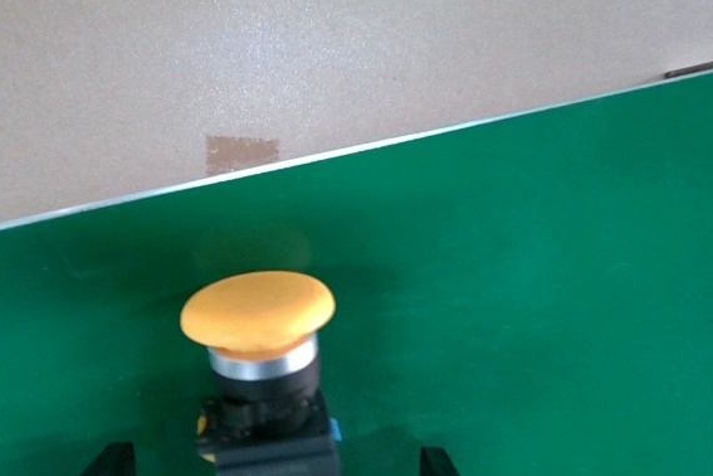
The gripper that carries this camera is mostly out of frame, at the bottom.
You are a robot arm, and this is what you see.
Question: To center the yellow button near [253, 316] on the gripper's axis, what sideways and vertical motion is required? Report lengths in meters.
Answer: 0.005 meters left / 0.055 meters up.

